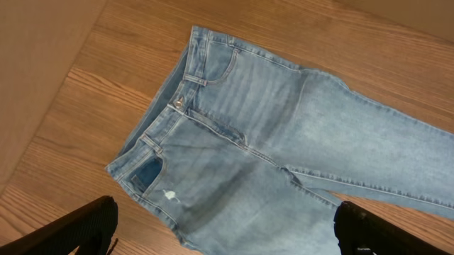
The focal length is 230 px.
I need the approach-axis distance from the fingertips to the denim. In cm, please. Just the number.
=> 36.0
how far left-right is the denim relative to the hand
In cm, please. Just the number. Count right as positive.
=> 6.4
